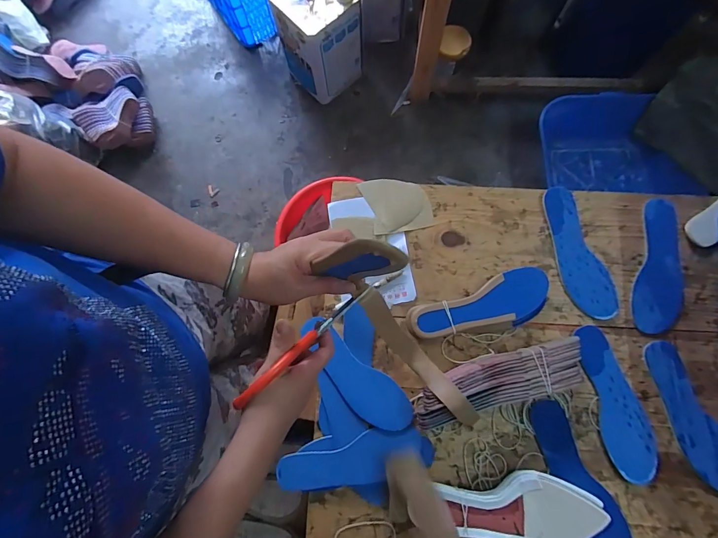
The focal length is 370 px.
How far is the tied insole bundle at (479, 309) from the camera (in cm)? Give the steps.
Edges: (414, 335), (548, 283)
Actual size ≈ 23.6 cm
Apparent size = √((548 - 414)² + (335 - 283)²) = 144 px
Distance from the camera = focal length × actual size / apparent size = 370 × 23.6 / 144 = 60.6 cm
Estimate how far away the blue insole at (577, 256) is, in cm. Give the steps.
Edges: (546, 189), (604, 320)
Actual size ≈ 24.5 cm
Apparent size = √((604 - 546)² + (320 - 189)²) = 143 px
Distance from the camera = focal length × actual size / apparent size = 370 × 24.5 / 143 = 63.4 cm
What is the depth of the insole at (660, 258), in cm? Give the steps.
Edges: (658, 198), (658, 334)
Actual size ≈ 23.0 cm
Apparent size = 334 - 198 = 136 px
Distance from the camera = focal length × actual size / apparent size = 370 × 23.0 / 136 = 62.6 cm
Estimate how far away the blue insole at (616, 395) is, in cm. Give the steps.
Edges: (590, 325), (644, 485)
Actual size ≈ 26.4 cm
Apparent size = √((644 - 590)² + (485 - 325)²) = 169 px
Distance from the camera = focal length × actual size / apparent size = 370 × 26.4 / 169 = 57.8 cm
